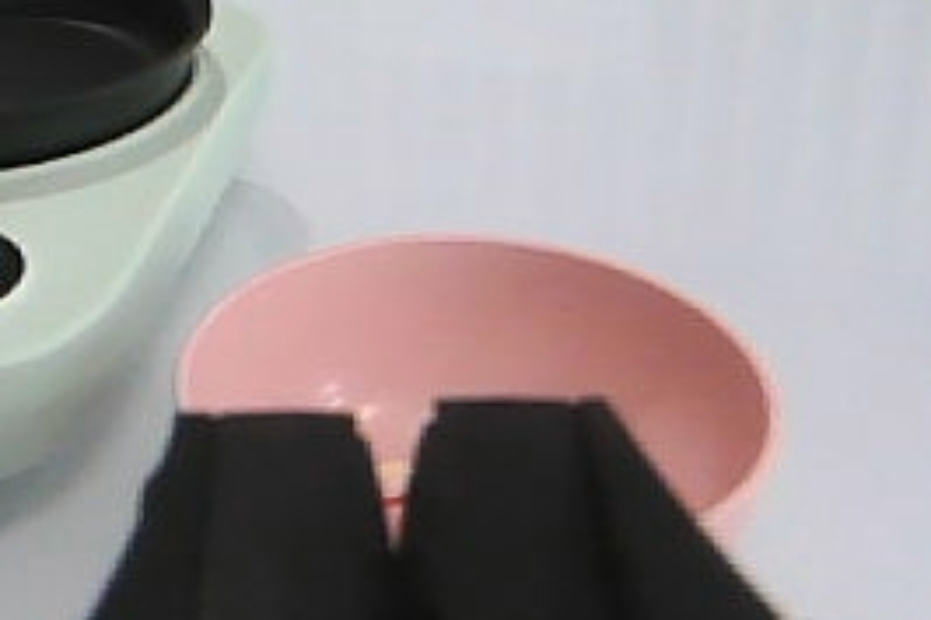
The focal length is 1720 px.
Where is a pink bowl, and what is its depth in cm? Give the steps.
Position in the image: (376, 331)
Endpoints: (180, 364), (767, 383)
Size in pixels = sqrt((767 - 180)^2 + (383 - 364)^2) = 587 px
Real size ≈ 13.2 cm
Depth = focal length * real size / size in pixels = 1720 * 13.2 / 587 = 38.7 cm
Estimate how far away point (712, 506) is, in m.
0.343
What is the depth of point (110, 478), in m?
0.439
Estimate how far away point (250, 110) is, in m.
0.539
